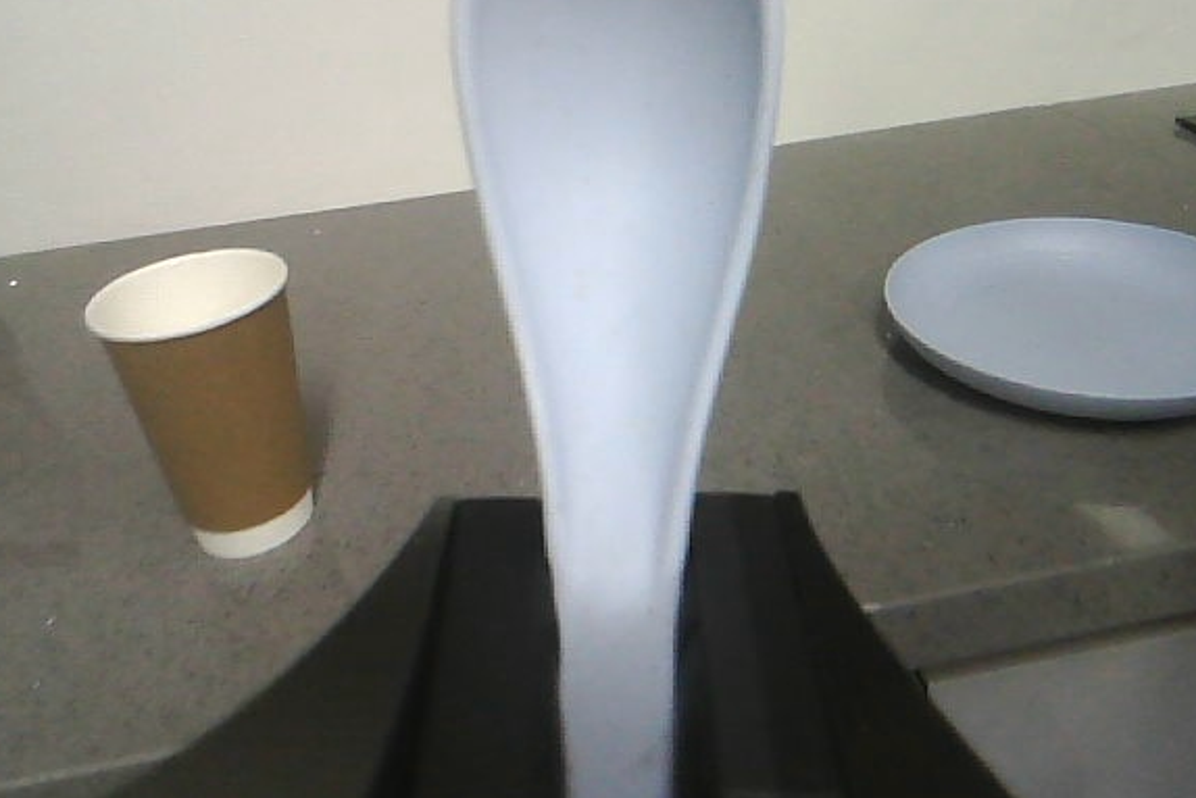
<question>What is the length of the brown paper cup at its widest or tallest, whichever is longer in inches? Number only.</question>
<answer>5.8</answer>
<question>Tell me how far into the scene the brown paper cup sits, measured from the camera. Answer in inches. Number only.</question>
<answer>18.6</answer>
